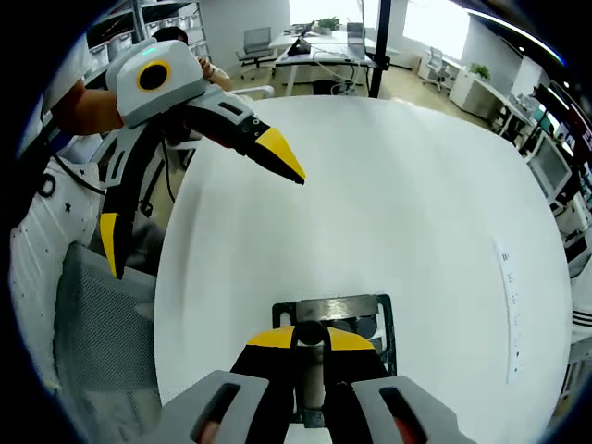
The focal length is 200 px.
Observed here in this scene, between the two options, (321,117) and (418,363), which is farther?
(321,117)

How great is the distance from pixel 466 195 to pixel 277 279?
0.380 m

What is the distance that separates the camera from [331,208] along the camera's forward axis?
0.274 meters

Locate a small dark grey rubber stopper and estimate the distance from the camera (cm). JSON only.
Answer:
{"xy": [311, 334], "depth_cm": 11.3}

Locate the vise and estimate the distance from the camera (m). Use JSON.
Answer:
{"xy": [370, 309], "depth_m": 0.171}

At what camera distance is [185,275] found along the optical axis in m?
0.235

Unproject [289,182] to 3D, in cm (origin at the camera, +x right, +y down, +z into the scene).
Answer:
(-2.3, -8.0, 29.8)

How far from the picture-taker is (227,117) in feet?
0.422

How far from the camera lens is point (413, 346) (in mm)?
188

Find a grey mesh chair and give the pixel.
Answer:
(102,325)

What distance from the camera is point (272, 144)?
0.133m

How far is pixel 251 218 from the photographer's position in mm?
270

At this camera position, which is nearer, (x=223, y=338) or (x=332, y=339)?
(x=332, y=339)

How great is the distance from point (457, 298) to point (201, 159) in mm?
507

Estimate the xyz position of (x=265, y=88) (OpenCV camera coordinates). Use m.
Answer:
(-0.214, -0.807, 0.856)

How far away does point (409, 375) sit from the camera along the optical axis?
0.171 m

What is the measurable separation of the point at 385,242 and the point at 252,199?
20.0 centimetres

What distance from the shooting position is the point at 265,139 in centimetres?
13.1

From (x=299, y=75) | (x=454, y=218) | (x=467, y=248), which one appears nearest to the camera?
(x=467, y=248)
